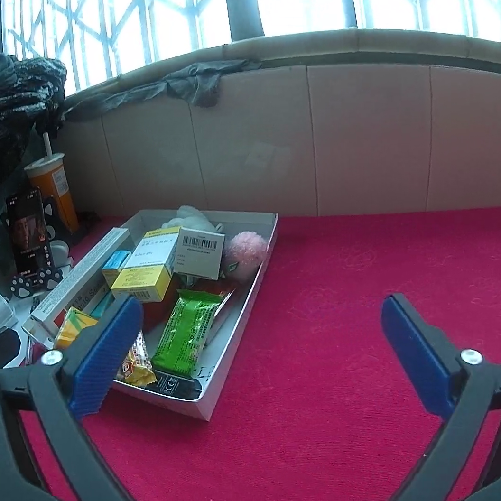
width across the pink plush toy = 44 mm.
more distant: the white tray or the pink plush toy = The pink plush toy.
